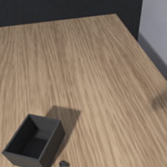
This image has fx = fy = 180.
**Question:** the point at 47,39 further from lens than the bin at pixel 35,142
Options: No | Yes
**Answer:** Yes

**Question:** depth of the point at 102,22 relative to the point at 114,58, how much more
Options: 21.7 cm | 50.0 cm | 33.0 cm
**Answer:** 21.7 cm

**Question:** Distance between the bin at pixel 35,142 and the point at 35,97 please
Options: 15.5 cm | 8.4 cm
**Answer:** 15.5 cm

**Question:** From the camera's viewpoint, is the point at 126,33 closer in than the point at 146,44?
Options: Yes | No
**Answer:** Yes

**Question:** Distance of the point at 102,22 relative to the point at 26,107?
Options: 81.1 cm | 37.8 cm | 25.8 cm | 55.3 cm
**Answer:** 55.3 cm

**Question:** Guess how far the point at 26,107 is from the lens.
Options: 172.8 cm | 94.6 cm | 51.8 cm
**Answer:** 51.8 cm

